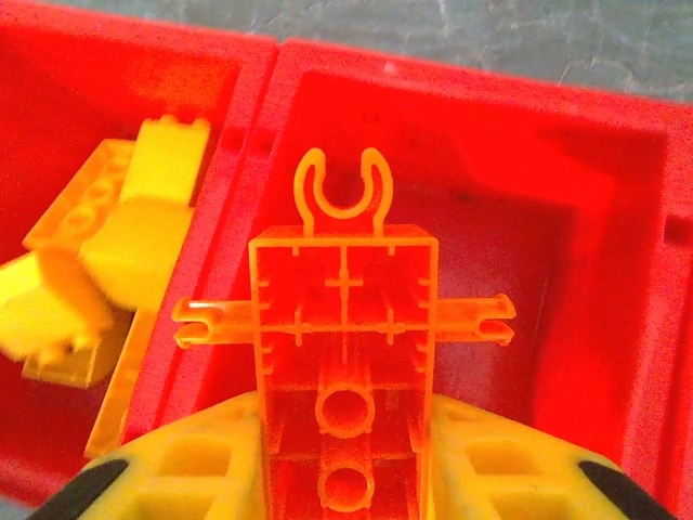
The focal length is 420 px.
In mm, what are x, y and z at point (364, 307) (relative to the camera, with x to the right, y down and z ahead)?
(2, 9, 78)

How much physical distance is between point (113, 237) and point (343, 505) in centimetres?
13.4

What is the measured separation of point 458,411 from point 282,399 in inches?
1.35

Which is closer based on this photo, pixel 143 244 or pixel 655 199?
pixel 655 199

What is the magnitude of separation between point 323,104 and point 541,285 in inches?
4.56

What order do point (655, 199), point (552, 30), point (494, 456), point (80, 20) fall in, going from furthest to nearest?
point (552, 30), point (80, 20), point (655, 199), point (494, 456)

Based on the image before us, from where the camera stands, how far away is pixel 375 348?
80 mm

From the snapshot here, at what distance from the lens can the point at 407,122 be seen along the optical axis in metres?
0.134

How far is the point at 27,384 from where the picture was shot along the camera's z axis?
19.1cm

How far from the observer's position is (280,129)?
0.399 ft

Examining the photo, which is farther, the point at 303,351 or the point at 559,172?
the point at 559,172

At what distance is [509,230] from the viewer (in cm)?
18.3

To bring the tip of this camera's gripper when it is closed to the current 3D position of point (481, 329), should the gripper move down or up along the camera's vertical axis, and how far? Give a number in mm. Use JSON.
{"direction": "up", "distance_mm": 21}

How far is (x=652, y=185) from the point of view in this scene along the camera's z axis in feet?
0.361

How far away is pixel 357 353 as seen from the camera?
8.0cm

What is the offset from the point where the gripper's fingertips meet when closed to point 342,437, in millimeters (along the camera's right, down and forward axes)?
(-2, -4, -19)

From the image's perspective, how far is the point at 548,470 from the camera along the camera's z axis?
6.1 centimetres

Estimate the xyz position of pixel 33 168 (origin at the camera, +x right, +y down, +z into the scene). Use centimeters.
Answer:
(-13.5, -3.7, 17.8)

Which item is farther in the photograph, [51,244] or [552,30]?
[552,30]

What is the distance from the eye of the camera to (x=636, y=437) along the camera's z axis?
0.096 m

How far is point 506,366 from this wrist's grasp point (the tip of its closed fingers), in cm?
10.2

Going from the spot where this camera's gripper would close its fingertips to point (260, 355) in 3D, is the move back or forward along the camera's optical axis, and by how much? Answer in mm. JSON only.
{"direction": "back", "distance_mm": 19}

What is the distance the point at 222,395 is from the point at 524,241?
135 mm

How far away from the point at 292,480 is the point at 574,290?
11.3 centimetres

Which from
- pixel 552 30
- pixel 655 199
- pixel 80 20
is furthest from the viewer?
pixel 552 30

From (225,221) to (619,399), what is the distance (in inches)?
4.41

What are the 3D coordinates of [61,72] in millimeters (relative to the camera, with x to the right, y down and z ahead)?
(-113, -72, 163)
